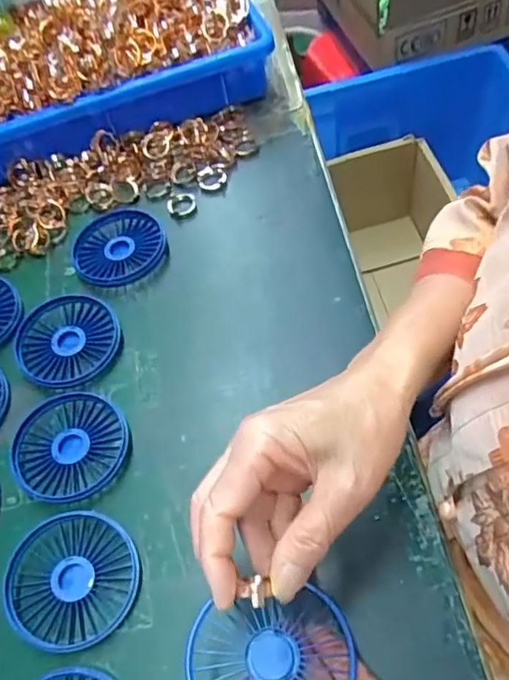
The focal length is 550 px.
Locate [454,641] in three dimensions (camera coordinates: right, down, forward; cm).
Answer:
(12.1, 18.2, 31.0)

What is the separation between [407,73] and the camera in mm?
887

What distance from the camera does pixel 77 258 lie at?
519 millimetres

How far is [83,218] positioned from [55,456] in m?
0.255

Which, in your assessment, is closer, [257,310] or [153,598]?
[153,598]

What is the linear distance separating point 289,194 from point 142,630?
40.1 centimetres

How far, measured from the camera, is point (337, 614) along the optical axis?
283mm

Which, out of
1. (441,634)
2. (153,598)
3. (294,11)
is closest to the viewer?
(441,634)

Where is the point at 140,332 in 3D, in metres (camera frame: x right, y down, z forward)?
(-0.097, -0.005, 0.474)

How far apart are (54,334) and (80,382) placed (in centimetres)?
5.9

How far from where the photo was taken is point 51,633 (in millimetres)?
339

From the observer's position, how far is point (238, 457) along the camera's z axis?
260 millimetres

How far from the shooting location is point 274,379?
43.3 cm

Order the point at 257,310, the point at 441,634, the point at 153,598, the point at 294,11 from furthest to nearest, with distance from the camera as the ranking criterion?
the point at 294,11, the point at 257,310, the point at 153,598, the point at 441,634

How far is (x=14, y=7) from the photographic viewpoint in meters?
0.607

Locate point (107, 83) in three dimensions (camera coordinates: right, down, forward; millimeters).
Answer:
(-143, -245, 569)

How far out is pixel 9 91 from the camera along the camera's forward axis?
0.564 meters

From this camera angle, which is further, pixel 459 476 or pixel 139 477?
pixel 139 477

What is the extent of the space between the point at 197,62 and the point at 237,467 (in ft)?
1.509

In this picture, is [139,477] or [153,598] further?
[139,477]

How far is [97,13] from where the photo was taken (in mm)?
582

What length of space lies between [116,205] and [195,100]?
0.482 feet

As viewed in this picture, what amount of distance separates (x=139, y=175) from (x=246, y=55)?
0.159 m
